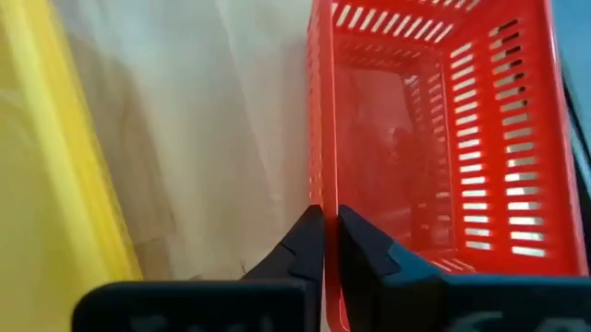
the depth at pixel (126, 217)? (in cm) Approximately 12.9 cm
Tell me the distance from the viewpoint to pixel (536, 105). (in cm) Approximately 13.5 cm
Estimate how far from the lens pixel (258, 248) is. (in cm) Approximately 14.3 cm
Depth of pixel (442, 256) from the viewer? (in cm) Approximately 16.6 cm
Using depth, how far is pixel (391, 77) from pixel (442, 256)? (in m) Approximately 0.106 m
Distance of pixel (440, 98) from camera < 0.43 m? Yes
